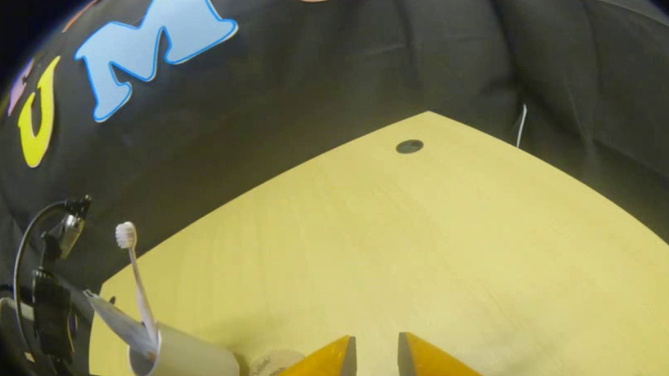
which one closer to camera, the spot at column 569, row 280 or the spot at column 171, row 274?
The spot at column 569, row 280.
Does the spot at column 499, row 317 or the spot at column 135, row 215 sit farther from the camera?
The spot at column 135, row 215.
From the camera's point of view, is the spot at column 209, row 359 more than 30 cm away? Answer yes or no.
No.
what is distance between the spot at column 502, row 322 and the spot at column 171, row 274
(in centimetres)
56.7 cm.
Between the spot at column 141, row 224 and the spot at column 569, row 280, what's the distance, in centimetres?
83.4 cm.
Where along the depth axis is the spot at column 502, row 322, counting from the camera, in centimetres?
17.6 cm.
